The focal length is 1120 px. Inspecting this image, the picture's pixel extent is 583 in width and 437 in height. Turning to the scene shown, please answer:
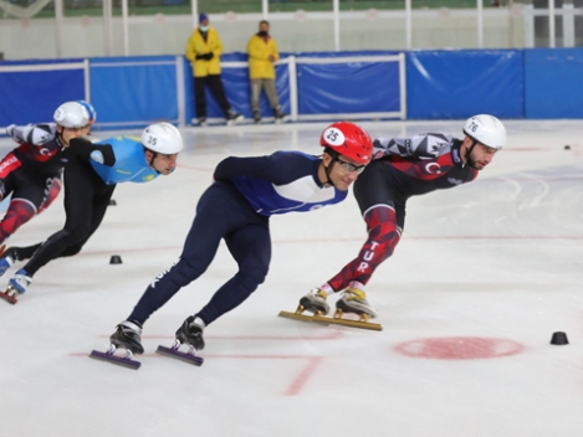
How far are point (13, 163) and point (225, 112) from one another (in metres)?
12.0

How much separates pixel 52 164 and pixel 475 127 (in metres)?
2.96

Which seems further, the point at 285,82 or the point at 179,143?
the point at 285,82

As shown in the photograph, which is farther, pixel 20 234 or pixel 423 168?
pixel 20 234

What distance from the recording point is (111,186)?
6.69m

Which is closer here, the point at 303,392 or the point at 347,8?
the point at 303,392

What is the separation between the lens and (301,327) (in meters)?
5.70

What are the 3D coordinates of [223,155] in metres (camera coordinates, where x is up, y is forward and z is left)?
(0.79, 14.04, 0.86)

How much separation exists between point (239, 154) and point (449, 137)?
7789 millimetres

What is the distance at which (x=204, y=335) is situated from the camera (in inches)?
218

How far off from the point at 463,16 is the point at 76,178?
14.3m

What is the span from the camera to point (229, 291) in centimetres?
509

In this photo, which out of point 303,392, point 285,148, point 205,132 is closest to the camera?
point 303,392

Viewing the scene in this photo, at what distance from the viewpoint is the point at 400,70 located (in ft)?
63.9

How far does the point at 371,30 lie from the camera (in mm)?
19873

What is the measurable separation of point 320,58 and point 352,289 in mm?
14013

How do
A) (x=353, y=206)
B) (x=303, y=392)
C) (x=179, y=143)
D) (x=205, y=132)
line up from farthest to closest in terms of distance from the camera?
1. (x=205, y=132)
2. (x=353, y=206)
3. (x=179, y=143)
4. (x=303, y=392)

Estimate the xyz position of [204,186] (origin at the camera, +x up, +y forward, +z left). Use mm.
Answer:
(317, 11160, 871)

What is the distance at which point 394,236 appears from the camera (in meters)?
5.93

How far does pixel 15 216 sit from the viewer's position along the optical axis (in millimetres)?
7302

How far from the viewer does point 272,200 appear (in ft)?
16.8

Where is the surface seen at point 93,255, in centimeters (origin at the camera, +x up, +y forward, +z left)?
(-26, 781, 139)

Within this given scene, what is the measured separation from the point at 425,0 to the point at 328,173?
50.4 ft
